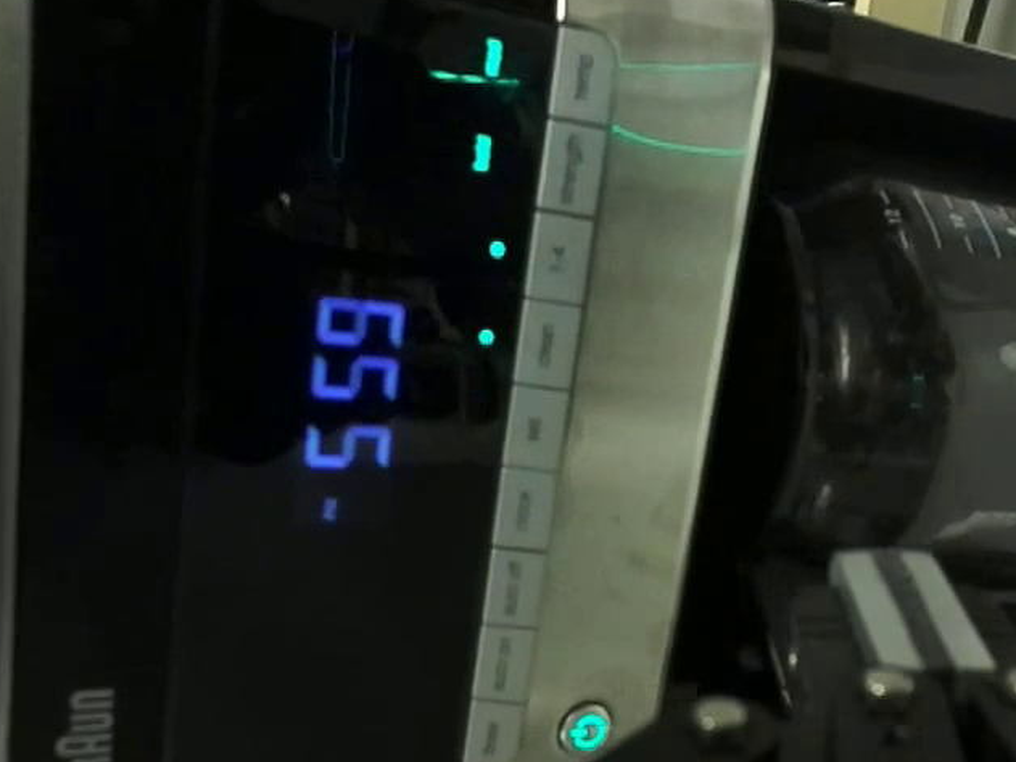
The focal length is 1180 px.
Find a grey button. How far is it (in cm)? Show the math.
Location: (575, 145)
Edges: (566, 211), (577, 125)
Span in the image = sqrt((577 - 566)^2 + (211 - 125)^2) = 87 px
Physical span: about 1.5 cm
Distance from the camera = focal length * physical span / span in the image = 1180 * 1.5 / 87 = 20.3 cm
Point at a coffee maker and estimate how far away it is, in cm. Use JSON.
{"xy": [588, 282], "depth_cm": 22.2}
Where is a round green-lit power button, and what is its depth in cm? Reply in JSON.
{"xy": [588, 720], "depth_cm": 25.0}
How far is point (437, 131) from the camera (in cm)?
20.4
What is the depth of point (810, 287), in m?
0.285
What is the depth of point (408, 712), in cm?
23.3
